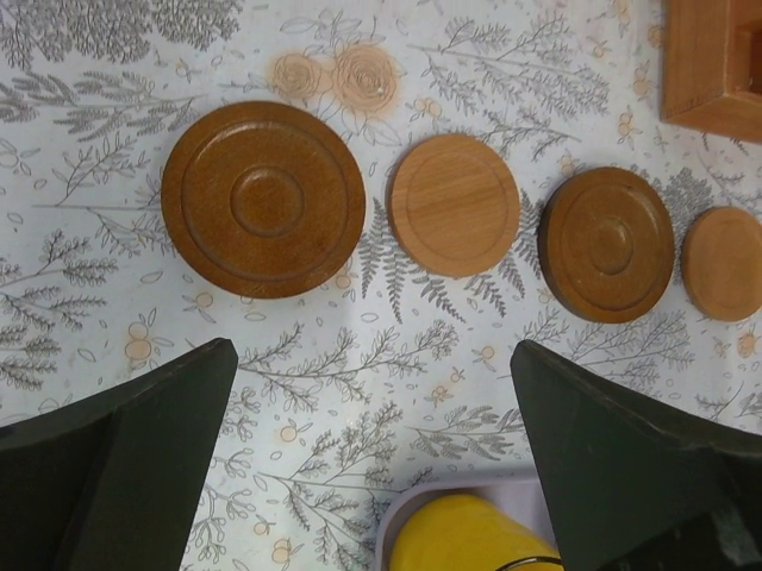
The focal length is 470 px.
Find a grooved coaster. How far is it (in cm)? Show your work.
Position in the image: (263, 193)
Opposite edges: (162, 199), (364, 199)
Span in the image = 364 - 162 = 202 px
True span ≈ 10.7 cm
Depth = focal length · true span / span in the image = 470 · 10.7 / 202 = 24.9 cm
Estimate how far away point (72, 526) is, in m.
0.072
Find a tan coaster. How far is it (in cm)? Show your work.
Position in the image: (607, 238)
Opposite edges: (607, 168), (607, 321)
Span in the image = 321 - 168 = 153 px
True span ≈ 10.6 cm
Depth = focal length · true span / span in the image = 470 · 10.6 / 153 = 32.6 cm
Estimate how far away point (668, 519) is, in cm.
7.0
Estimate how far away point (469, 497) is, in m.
0.282
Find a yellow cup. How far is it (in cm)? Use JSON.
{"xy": [458, 532], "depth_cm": 24.0}
